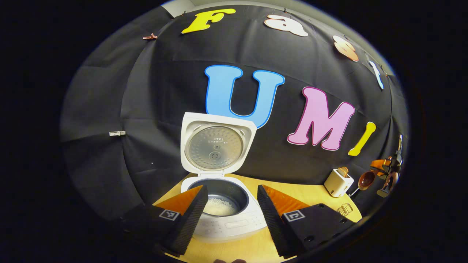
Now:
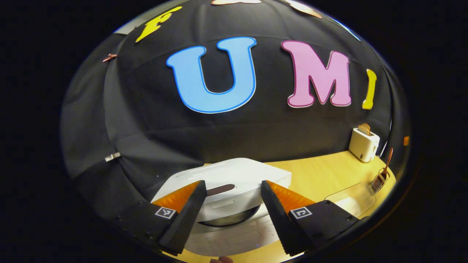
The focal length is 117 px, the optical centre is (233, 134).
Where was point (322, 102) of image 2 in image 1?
[314, 144]
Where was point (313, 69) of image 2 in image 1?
[318, 116]
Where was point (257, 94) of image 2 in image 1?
[266, 125]
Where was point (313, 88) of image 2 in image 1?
[311, 131]
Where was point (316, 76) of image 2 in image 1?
[318, 123]
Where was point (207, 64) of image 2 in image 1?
[238, 86]
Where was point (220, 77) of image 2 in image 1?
[244, 101]
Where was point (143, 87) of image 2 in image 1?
[173, 82]
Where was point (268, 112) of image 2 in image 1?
[269, 140]
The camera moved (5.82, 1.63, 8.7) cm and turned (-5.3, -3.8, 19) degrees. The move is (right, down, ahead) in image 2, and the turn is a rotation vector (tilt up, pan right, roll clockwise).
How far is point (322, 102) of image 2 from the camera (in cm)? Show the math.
In image 1: (314, 144)
Lens distortion: too large to triangulate
Depth by eye ~ 33.3 cm
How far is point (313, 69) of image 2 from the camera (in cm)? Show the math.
In image 1: (318, 116)
Lens distortion: too large to triangulate
Depth by eye ~ 26.7 cm
